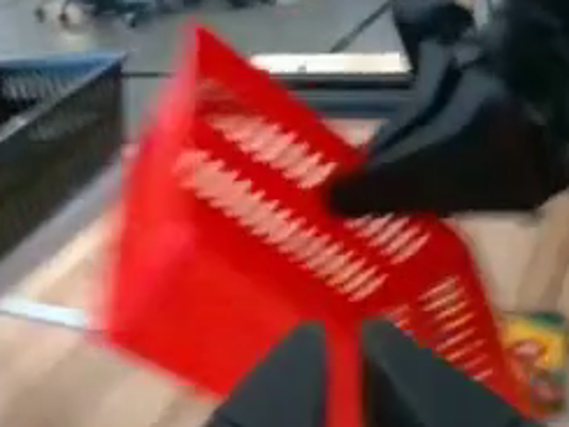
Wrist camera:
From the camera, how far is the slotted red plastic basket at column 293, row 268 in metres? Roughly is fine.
0.29
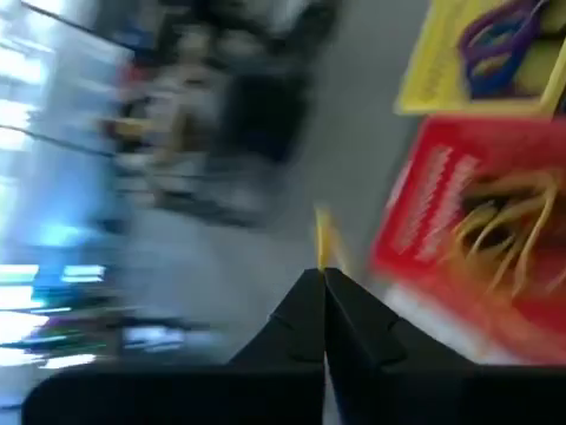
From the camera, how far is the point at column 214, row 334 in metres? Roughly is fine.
2.47
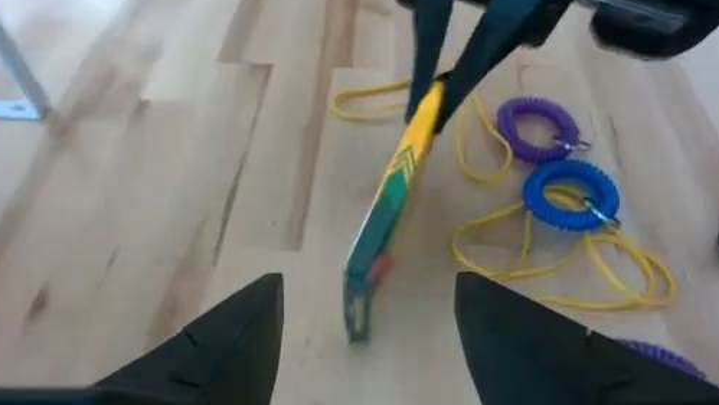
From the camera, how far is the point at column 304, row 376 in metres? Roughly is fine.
0.20
